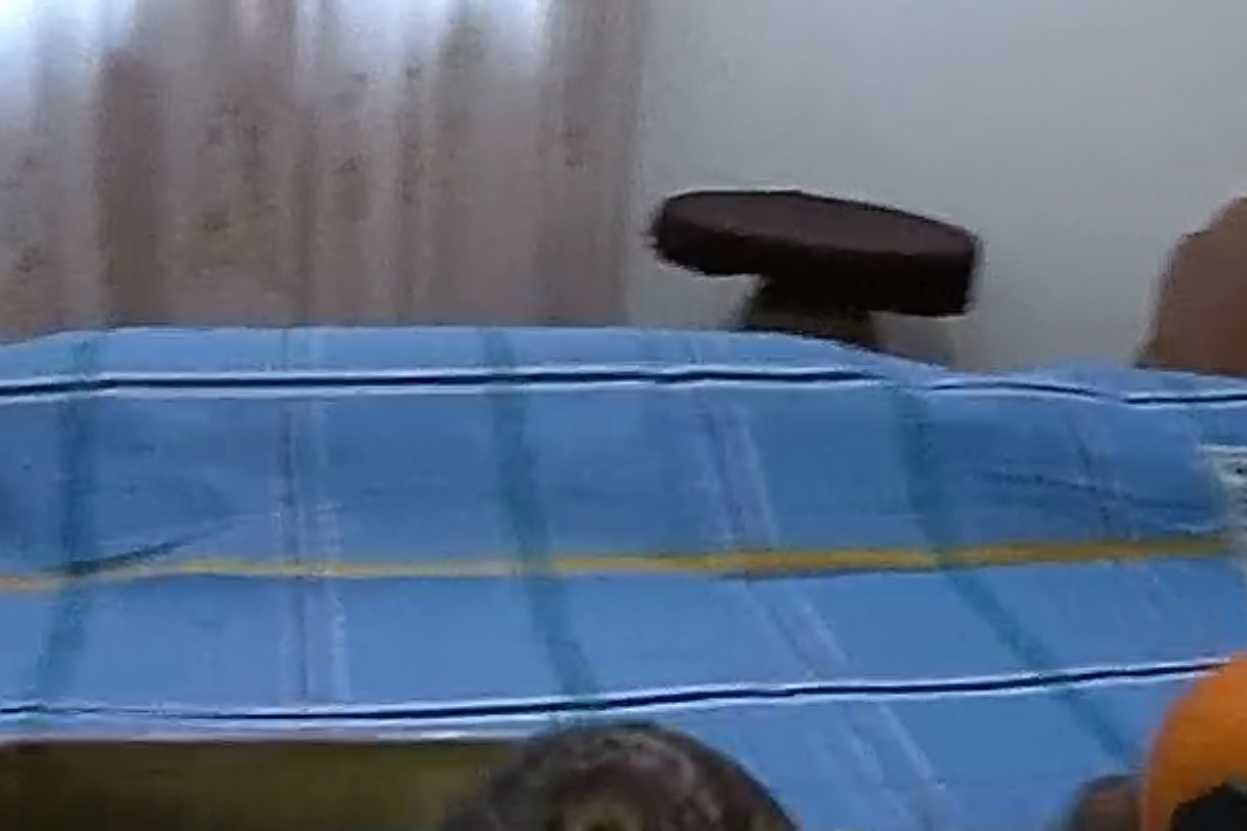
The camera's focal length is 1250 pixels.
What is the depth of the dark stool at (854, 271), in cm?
218.5
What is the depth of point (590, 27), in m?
2.266
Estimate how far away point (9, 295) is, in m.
1.163
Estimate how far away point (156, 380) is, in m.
0.432
